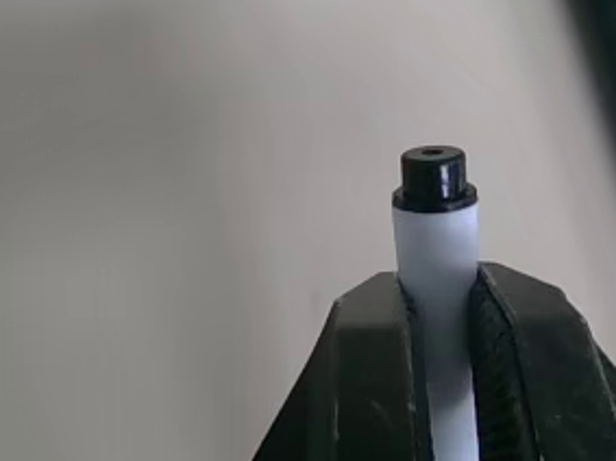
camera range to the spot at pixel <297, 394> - 7.4 centimetres
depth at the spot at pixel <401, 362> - 7.6 centimetres
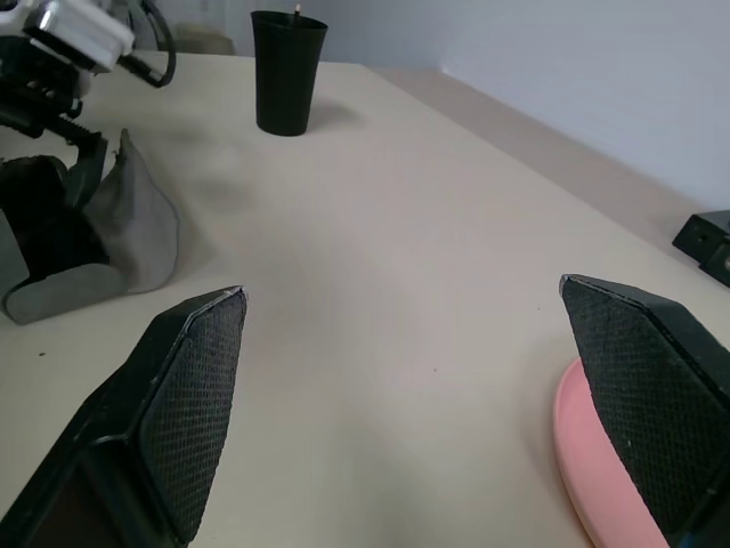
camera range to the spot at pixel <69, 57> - 25.8 centimetres
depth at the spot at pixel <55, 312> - 25.2 centimetres
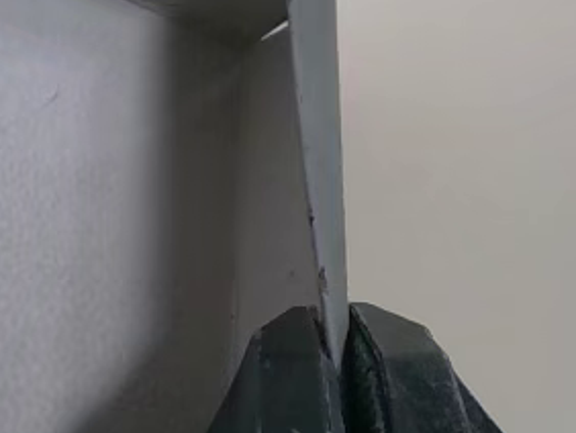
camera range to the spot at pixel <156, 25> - 14.1 centimetres
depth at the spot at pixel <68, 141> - 12.2 centimetres
